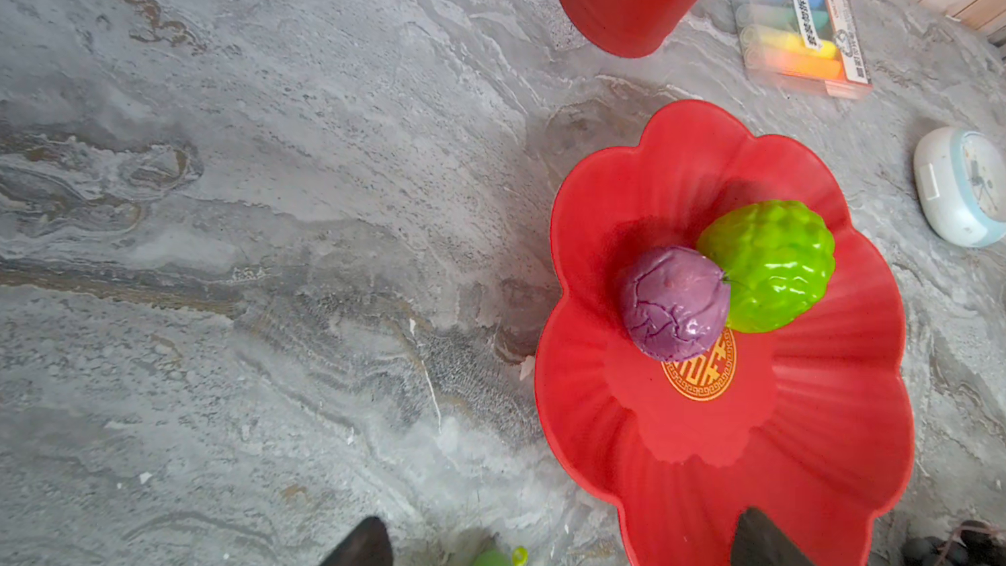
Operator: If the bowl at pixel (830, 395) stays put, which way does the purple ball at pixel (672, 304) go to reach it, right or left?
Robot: Right
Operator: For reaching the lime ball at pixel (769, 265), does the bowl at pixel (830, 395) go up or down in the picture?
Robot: Up
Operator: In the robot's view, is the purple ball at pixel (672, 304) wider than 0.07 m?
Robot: No
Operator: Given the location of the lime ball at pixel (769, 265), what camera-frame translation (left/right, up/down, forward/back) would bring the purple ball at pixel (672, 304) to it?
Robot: 0.055 m right, 0.018 m up, 0.015 m forward
